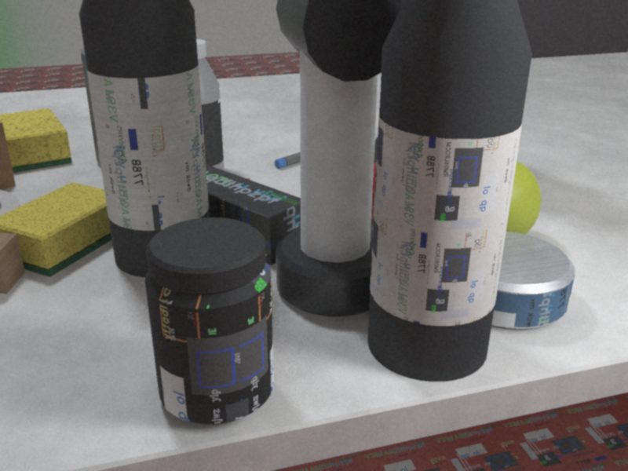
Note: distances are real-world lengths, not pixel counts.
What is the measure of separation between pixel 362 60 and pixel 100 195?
10.81 inches

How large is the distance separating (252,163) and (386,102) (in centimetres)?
38.7

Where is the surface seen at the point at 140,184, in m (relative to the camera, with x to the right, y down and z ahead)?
(-0.121, -0.035, 0.472)

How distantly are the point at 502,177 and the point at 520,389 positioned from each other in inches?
5.38

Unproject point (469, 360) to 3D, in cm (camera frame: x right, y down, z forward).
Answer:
(9.2, 7.4, 39.9)

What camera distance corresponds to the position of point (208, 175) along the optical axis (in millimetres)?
579

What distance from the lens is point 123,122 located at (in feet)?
1.484

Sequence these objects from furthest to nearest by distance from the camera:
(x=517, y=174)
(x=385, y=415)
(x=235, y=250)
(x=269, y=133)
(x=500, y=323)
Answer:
(x=269, y=133), (x=517, y=174), (x=500, y=323), (x=385, y=415), (x=235, y=250)

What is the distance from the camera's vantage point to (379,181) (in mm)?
373

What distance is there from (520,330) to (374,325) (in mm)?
107

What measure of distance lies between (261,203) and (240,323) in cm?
20.2

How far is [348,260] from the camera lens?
0.459 m

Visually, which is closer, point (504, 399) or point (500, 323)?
point (504, 399)

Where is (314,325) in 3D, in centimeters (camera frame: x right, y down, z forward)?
(0.0, 6.0, 45.1)

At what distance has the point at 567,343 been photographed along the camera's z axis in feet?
1.426

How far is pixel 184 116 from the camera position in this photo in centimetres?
46.5

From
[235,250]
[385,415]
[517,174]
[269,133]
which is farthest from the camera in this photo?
[269,133]

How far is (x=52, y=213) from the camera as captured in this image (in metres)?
0.527

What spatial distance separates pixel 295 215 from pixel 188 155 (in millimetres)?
98

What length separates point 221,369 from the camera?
343 mm

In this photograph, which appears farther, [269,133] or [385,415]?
[269,133]

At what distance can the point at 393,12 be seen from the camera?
0.381 metres

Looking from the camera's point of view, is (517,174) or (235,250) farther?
(517,174)
